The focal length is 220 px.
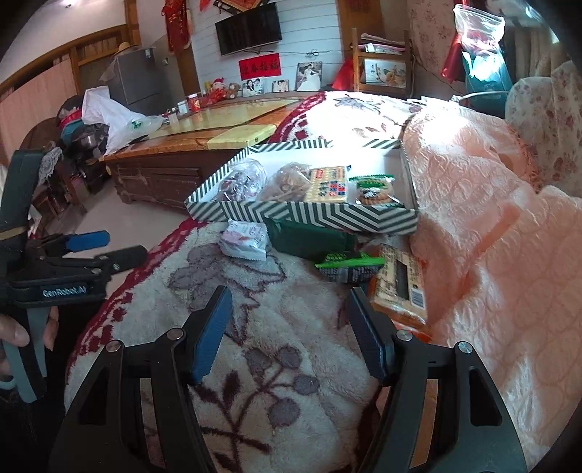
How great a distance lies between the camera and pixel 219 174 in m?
0.390

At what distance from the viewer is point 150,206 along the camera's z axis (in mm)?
1256

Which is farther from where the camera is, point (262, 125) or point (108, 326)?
point (262, 125)

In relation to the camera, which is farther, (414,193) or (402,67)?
(402,67)

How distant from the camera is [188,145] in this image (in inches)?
25.58

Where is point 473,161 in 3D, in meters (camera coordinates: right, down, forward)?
(0.258, -0.107, 0.219)

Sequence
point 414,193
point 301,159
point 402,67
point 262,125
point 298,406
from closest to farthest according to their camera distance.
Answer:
point 298,406
point 414,193
point 301,159
point 262,125
point 402,67

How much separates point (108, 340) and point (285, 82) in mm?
2200

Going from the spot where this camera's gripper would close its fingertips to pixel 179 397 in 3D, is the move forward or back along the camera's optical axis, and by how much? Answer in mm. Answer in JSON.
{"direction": "back", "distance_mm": 83}

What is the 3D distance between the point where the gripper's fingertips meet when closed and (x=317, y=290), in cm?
9.9

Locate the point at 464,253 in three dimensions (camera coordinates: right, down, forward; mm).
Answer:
(171, 15, 168)

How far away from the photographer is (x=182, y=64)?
1.932m

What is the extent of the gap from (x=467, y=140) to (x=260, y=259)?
381 mm

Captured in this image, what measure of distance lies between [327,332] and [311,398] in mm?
64

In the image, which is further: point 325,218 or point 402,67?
point 402,67

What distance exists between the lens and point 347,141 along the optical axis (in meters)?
0.392

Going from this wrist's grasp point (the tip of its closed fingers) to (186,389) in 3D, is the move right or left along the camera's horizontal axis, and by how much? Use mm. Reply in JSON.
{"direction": "left", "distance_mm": 33}

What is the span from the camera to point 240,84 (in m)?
1.900

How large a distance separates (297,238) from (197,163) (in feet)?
2.194

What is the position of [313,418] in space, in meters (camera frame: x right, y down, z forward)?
(0.020, 0.143, 0.134)

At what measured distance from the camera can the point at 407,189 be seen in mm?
258

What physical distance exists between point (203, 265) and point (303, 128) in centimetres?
36.7

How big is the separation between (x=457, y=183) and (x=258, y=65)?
222.3 cm

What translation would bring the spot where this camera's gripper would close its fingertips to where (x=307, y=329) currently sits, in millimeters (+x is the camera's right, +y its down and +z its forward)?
(17, 47, 62)

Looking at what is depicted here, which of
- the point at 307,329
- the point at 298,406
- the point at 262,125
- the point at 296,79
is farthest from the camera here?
the point at 296,79

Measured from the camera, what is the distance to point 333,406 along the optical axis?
5.53 inches

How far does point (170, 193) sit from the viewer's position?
951mm
